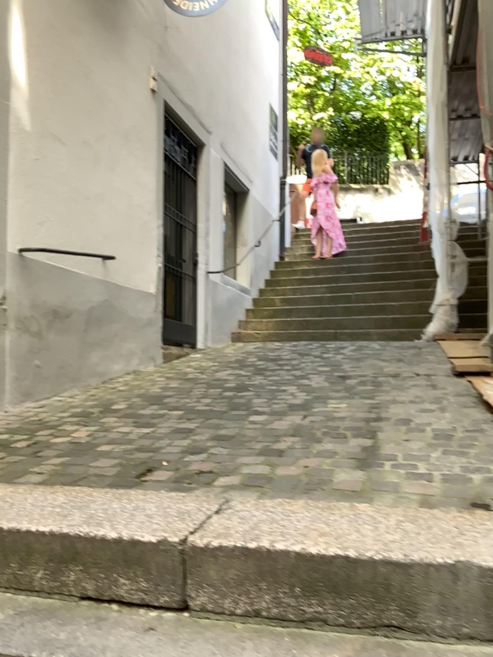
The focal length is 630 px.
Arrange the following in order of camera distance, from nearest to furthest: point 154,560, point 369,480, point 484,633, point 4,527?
1. point 484,633
2. point 154,560
3. point 4,527
4. point 369,480

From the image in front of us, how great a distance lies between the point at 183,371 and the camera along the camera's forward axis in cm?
463

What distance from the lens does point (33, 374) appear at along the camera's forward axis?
365 centimetres

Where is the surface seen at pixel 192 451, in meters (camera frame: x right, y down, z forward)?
(-0.20, 0.46, 2.37)

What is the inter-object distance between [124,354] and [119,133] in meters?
1.61

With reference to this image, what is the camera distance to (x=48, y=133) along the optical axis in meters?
3.82

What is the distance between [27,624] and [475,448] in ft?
5.01

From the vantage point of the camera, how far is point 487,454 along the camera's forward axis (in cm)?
211

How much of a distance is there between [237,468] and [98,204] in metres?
2.80

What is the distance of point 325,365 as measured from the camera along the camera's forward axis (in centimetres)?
461

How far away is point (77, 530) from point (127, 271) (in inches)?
132

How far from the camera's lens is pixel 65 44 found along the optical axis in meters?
4.05

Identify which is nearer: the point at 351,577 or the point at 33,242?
the point at 351,577

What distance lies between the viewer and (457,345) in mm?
4955

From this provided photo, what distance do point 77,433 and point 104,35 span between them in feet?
10.1

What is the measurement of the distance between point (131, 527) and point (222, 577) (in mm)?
282

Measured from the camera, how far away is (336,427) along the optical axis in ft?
8.67

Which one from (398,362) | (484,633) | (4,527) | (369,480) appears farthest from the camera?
(398,362)

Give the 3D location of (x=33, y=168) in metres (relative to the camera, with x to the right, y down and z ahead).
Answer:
(-1.22, -0.91, 3.67)

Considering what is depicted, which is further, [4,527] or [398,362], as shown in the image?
[398,362]

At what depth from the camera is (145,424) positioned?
2893mm

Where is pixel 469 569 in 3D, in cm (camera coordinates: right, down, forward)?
(45, 49, 127)

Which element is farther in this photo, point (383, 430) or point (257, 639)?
point (383, 430)
